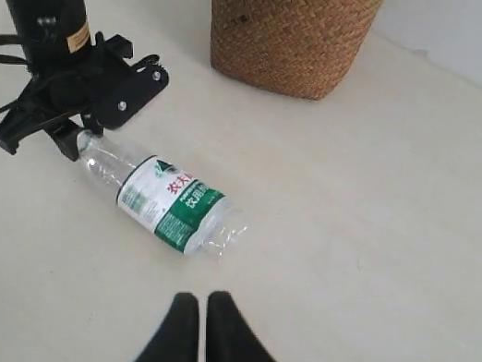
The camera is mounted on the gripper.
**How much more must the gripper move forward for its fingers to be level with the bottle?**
Still 30.3 centimeters.

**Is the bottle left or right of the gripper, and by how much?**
1.3 centimeters to the left to line up with the bottle.

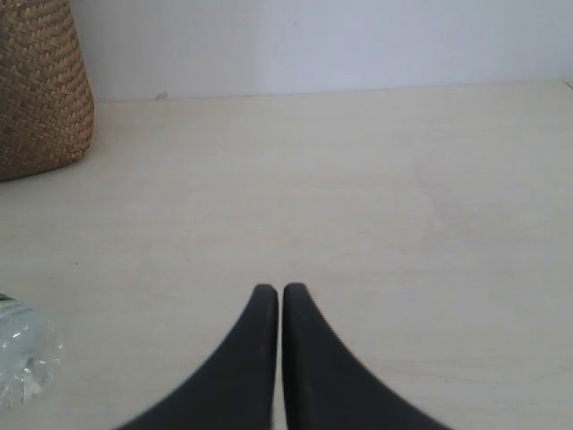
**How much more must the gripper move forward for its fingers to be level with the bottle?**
Still 16.8 centimeters.

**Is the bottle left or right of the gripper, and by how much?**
18.3 centimeters to the left to line up with the bottle.

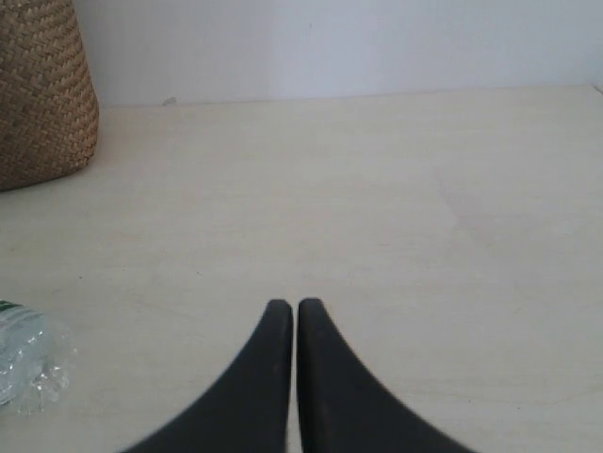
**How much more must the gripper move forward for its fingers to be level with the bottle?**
Still 17.9 centimeters.

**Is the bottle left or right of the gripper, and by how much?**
18.5 centimeters to the left to line up with the bottle.

